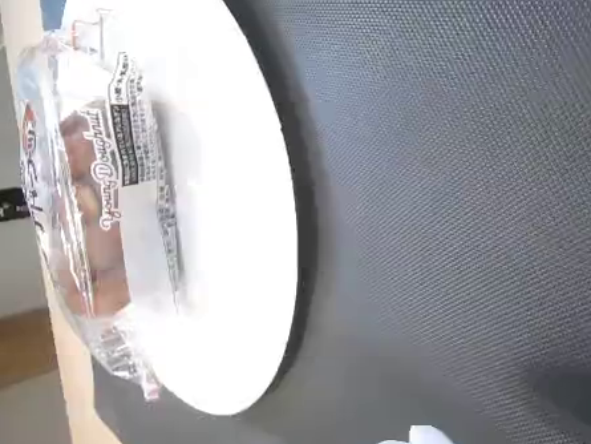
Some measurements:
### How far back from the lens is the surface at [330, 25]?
153 mm

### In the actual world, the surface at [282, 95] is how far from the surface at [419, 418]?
83 mm

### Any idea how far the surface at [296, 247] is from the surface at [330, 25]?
54 mm

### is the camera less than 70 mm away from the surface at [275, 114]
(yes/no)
No

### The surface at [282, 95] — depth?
171 mm

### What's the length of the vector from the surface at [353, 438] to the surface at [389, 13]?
110 mm

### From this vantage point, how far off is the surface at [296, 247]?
177 mm

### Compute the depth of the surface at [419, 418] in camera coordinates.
167 mm

